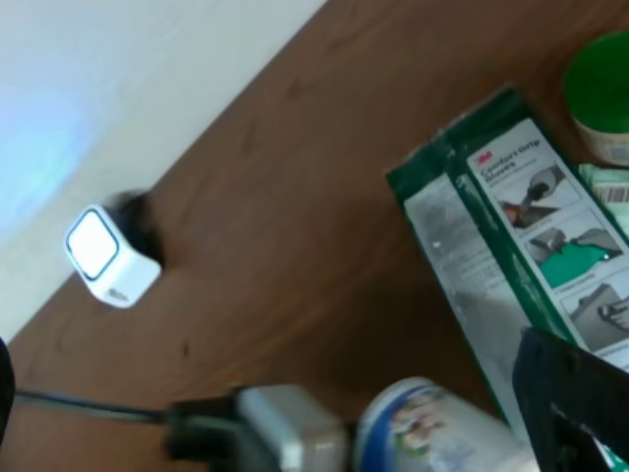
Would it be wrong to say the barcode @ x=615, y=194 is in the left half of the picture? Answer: Yes.
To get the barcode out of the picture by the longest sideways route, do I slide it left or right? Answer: Left.
